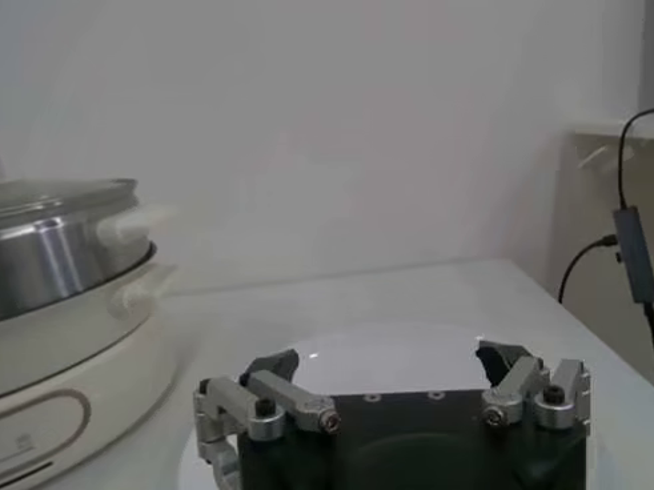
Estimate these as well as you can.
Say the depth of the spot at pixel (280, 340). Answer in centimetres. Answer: The spot at pixel (280, 340) sits about 56.4cm away.
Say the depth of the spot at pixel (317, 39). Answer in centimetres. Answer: The spot at pixel (317, 39) sits about 66.7cm away.
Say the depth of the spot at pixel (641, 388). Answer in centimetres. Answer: The spot at pixel (641, 388) sits about 37.3cm away.
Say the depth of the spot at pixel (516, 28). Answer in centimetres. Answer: The spot at pixel (516, 28) sits about 64.6cm away.
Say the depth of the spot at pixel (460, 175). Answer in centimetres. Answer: The spot at pixel (460, 175) sits about 71.6cm away.
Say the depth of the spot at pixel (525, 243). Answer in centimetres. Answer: The spot at pixel (525, 243) sits about 74.6cm away.
